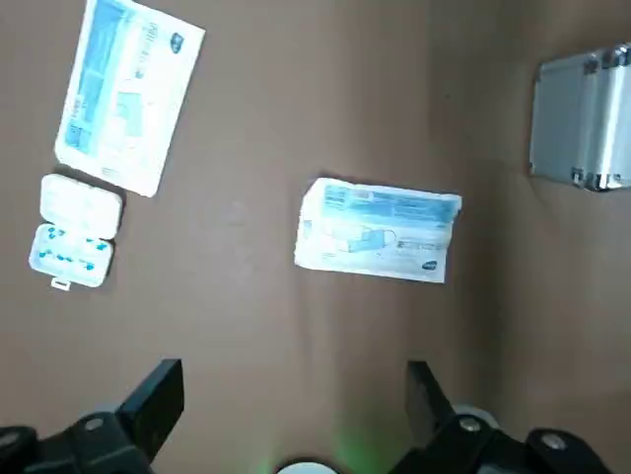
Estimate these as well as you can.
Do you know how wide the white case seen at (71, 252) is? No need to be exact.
about 0.10 m
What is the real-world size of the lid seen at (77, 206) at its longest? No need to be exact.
about 0.12 m
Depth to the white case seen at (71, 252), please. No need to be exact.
about 0.59 m
